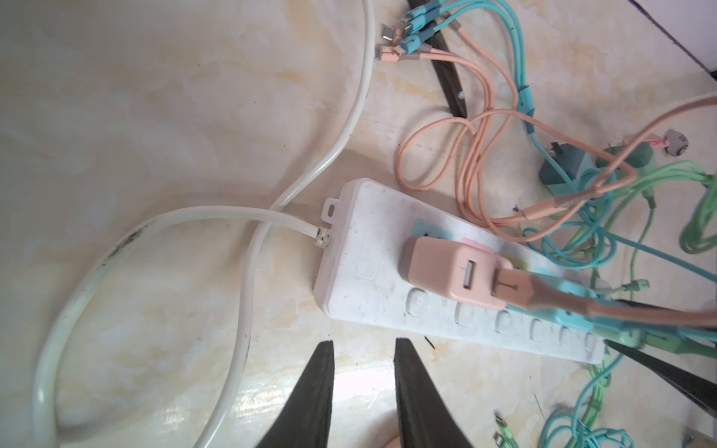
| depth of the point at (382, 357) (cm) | 18.5 |
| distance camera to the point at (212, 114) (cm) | 14.1 |
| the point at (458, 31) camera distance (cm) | 21.0 |
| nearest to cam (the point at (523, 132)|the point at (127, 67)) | point at (127, 67) |
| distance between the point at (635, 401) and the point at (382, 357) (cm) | 42.4 |
